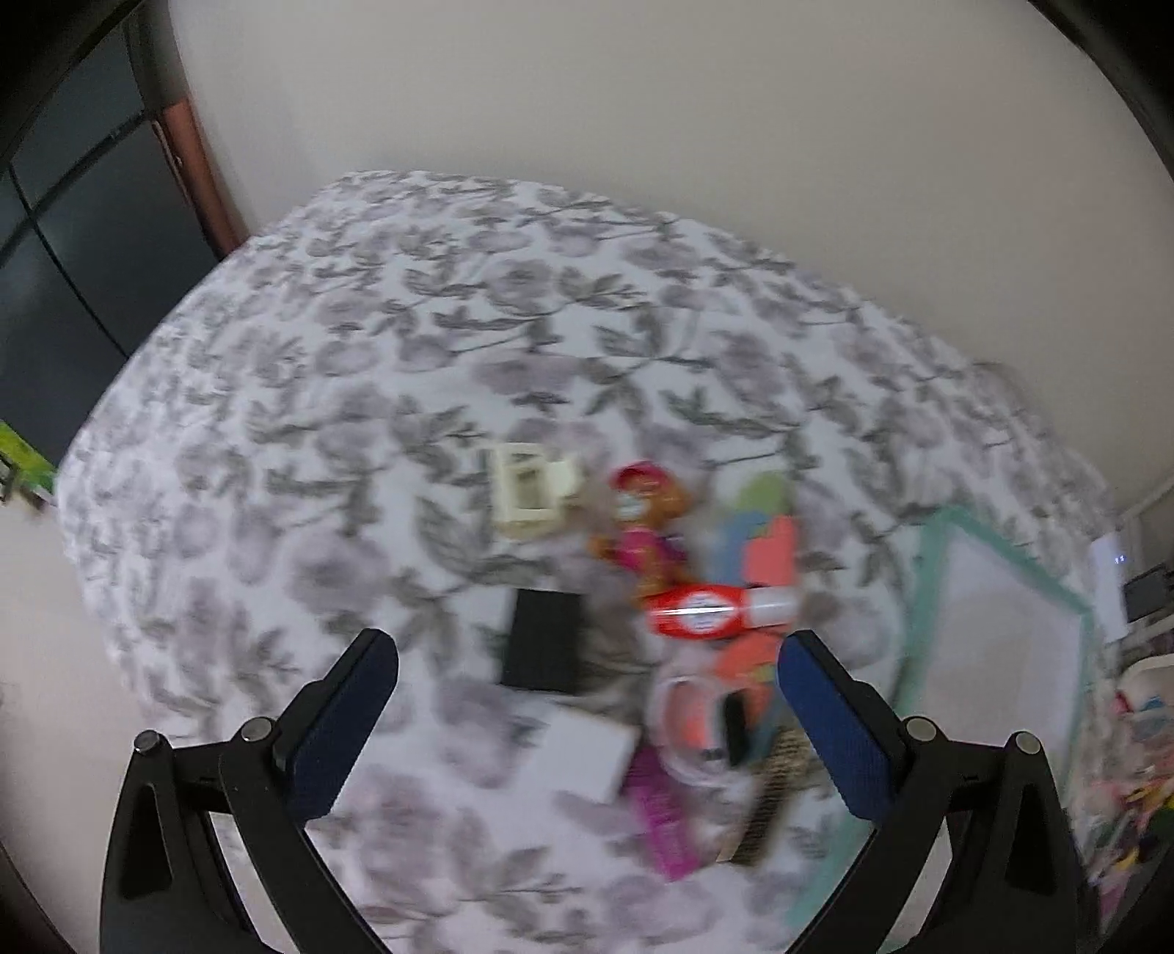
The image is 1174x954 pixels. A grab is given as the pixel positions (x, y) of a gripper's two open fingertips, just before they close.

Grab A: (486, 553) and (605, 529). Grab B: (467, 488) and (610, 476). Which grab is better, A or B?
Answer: B

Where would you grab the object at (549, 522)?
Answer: [[482, 503], [596, 485]]

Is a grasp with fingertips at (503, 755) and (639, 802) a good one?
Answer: Yes

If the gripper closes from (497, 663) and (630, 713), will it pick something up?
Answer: No

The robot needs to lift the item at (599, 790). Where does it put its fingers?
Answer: [[522, 729], [641, 769]]

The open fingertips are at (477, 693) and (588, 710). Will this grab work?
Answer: No

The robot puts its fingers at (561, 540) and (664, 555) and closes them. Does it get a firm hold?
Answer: No

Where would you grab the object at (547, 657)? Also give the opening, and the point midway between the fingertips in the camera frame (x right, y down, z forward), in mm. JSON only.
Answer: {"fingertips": [[489, 638], [604, 650]], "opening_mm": 61, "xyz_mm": [-20, 72, 226]}

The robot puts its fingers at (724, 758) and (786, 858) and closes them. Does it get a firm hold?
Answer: No

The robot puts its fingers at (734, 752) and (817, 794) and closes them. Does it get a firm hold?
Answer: No

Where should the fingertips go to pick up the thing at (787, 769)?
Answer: [[729, 795], [789, 815]]

